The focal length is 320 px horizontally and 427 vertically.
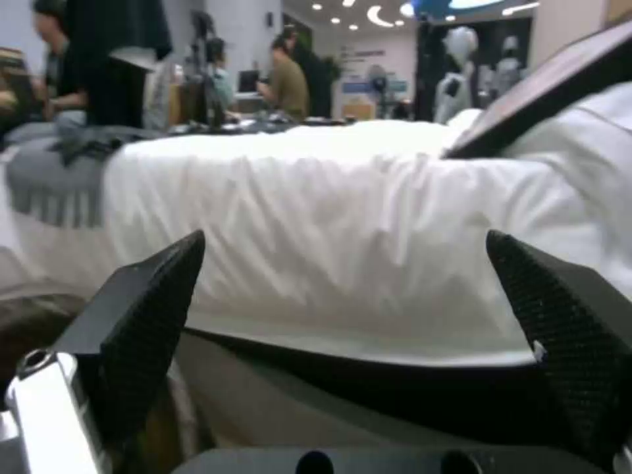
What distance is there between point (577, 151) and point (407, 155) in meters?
0.199

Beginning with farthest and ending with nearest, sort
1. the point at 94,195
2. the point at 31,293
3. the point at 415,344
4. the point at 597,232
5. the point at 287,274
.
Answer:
the point at 31,293, the point at 94,195, the point at 287,274, the point at 415,344, the point at 597,232

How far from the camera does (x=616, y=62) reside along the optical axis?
37.8 centimetres

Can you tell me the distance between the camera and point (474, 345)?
405 mm

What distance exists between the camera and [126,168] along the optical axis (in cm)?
74.3

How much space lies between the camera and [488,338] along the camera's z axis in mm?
398

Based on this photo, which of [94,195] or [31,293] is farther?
[31,293]

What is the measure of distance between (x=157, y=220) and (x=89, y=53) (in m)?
1.073

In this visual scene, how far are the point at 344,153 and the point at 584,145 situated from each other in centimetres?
30.6

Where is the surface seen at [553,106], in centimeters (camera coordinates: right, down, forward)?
(30.7, -12.5, 41.5)

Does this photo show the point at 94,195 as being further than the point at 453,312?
Yes

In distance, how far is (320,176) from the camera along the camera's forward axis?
524 millimetres

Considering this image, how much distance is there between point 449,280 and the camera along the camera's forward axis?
41.5cm

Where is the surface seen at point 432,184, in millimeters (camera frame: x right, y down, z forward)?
(157, -53, 441)

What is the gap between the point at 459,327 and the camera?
412mm

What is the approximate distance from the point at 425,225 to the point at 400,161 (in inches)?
3.33

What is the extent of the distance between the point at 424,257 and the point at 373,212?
0.295 feet

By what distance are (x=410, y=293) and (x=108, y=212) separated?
71.6 centimetres

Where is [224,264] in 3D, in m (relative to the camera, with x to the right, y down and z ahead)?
(-0.180, 0.042, 0.622)

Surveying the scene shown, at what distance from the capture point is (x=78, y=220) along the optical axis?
32.62 inches

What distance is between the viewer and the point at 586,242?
0.356 metres

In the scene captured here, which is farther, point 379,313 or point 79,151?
point 79,151

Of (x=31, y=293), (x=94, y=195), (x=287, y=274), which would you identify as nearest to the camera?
(x=287, y=274)
